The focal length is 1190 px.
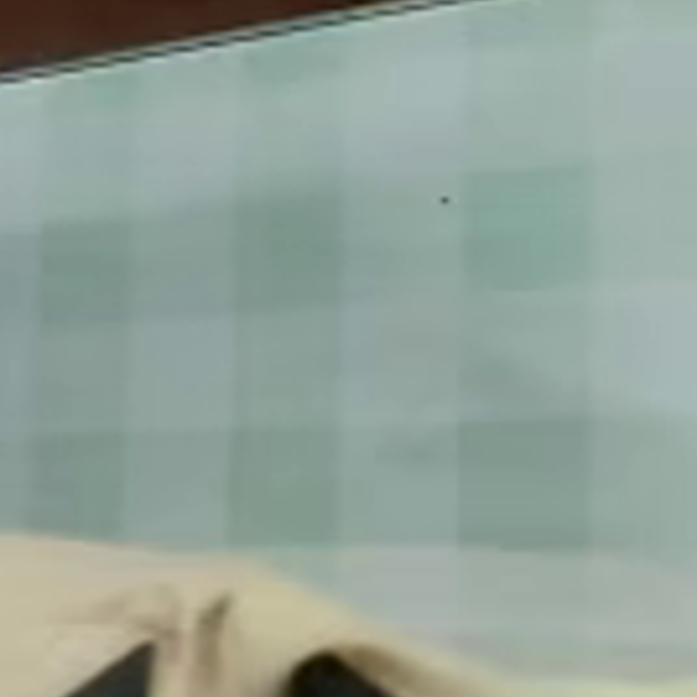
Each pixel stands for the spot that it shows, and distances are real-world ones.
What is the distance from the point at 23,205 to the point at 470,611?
0.219 meters

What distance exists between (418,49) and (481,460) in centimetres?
13.4

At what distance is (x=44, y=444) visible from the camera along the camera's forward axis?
41.7cm

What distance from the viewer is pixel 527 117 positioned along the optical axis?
0.380 m

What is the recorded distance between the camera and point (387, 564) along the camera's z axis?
1.214ft

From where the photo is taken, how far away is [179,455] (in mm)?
399

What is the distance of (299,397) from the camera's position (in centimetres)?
38.9

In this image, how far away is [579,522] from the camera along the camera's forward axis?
35.4cm

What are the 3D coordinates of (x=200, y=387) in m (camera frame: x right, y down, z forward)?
(-0.050, 0.013, 0.401)

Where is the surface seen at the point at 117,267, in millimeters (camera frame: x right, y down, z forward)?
(-82, -29, 418)

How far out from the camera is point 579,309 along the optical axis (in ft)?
1.198

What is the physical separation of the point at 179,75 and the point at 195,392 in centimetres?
11.3

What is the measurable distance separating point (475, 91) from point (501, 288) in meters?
0.064

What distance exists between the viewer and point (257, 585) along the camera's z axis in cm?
38.2

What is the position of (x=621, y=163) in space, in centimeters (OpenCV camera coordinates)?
(8.0, -5.4, 36.9)

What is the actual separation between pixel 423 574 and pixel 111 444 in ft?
0.390

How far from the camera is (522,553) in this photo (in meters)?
0.358
